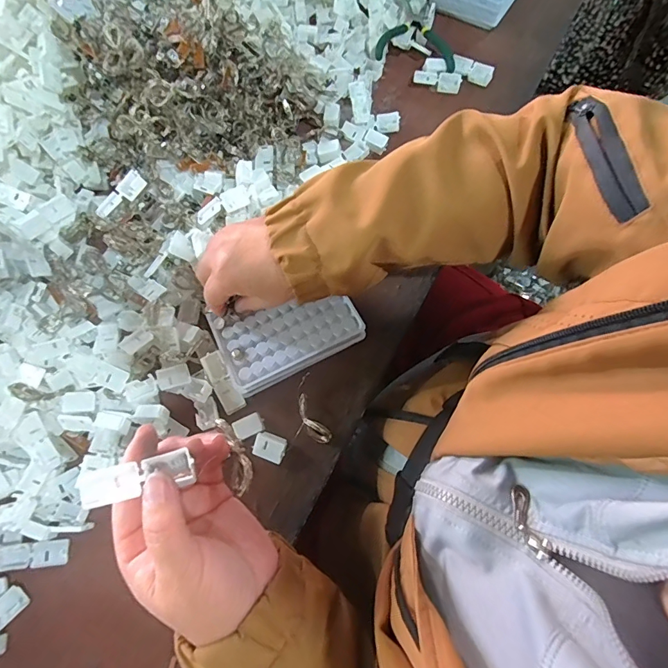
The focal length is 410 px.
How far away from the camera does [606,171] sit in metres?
0.246

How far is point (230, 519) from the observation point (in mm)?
266

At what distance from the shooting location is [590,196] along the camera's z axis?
254 mm

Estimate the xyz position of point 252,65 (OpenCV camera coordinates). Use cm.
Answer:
(-9.3, -30.4, 46.1)

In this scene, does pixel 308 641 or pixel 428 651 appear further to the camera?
pixel 308 641

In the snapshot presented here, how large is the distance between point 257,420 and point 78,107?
1.270ft

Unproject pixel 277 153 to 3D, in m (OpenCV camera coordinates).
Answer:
(-0.063, -0.202, 0.460)

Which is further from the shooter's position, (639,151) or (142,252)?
(142,252)

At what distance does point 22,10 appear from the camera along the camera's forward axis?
0.431 metres

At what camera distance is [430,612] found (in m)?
0.204

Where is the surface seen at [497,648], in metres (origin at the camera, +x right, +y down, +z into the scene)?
(0.076, 0.146, 0.196)

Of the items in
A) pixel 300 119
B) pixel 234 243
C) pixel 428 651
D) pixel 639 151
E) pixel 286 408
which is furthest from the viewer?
pixel 300 119

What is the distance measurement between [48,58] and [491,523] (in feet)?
1.889

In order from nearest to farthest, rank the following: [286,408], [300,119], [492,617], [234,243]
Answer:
[492,617] → [234,243] → [286,408] → [300,119]

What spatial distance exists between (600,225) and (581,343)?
0.294 ft

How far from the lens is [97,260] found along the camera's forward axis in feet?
1.384

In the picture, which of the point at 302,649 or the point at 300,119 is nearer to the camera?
the point at 302,649

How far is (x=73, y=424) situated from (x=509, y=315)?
50.8cm

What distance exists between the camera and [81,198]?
0.440 m

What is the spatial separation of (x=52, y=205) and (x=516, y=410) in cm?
44.8

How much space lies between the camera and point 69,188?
0.455 metres

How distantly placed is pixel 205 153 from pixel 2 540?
40.5 cm

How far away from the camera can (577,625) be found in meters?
0.193
